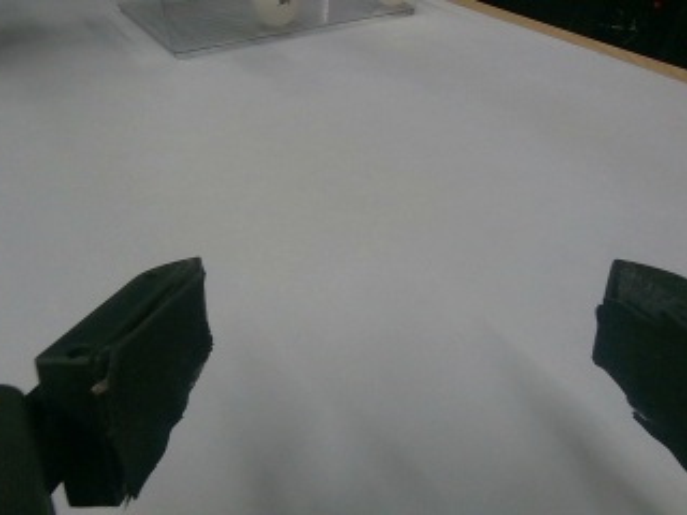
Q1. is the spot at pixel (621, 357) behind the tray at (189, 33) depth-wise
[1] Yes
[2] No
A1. 2

